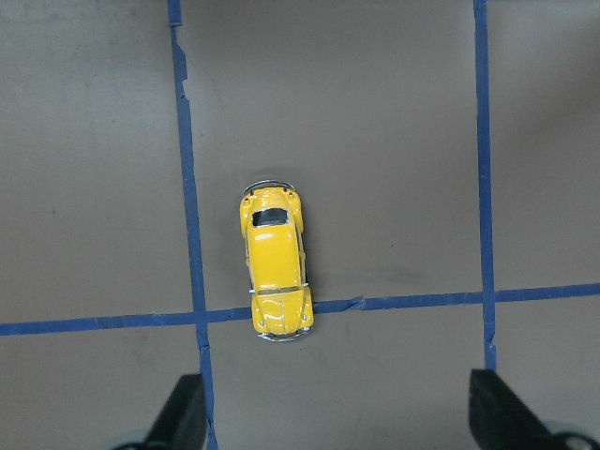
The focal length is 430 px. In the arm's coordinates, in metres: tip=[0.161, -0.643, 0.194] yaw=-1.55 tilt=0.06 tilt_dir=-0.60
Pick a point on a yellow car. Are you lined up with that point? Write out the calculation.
Yellow car: pixel (269, 208)
Spot straight below the gripper: (309, 288)
Error right in the picture ≈ -0.029 m
Error up in the picture ≈ 0.065 m
Picture right, in the arm's axes = (cos(yaw), sin(yaw)) = (cos(-1.55), sin(-1.55)) = (0.021, -1.000)
Picture up, in the arm's axes = (-sin(yaw), cos(yaw)) = (1.000, 0.021)
Move = error right × picture right + error up × picture up = -0.029 × (0.021, -1.000) + 0.065 × (1.000, 0.021) = (0.064, 0.030) m
Goal = tip + move = (0.161, -0.643) + (0.064, 0.030) = (0.225, -0.613) m
Length of the move = √(0.064² + 0.030²) = 0.071 m
Lined up (within 0.02 m)? 0.071 ≥ 0.02, so no
